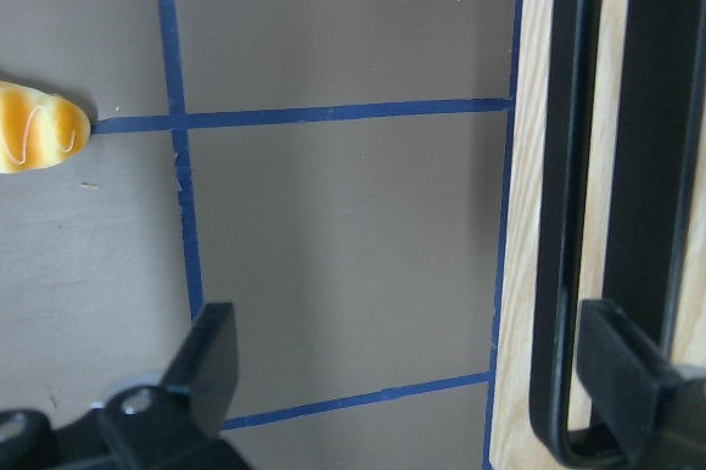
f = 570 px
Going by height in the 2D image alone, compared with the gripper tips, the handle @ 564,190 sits higher.
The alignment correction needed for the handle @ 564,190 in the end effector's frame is 4.3 cm right and 3.4 cm up.
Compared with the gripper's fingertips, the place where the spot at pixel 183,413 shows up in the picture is lower.
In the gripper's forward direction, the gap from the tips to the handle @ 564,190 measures 0.7 cm.
